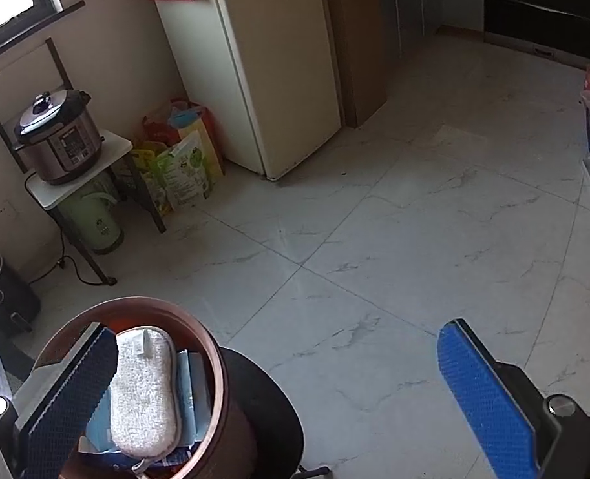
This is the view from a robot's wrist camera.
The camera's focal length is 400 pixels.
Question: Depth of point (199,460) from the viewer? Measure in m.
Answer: Around 0.317 metres.

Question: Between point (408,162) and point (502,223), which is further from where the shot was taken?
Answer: Point (408,162).

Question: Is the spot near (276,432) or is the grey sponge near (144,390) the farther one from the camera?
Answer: The spot near (276,432).

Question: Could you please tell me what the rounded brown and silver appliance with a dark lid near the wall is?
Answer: It looks like an electric pressure cooker or rice cooker.

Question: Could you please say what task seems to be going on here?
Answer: Possibly picking up or placing the fuzzy white item in the round container.

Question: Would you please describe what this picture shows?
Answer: A gripper with blue-padded fingers is held above a pale tiled floor, with a round reddish-brown container holding a fuzzy white item and other things below it, and a small table with an electric cooker, some bags and a tall pale cabinet or fridge in the background.

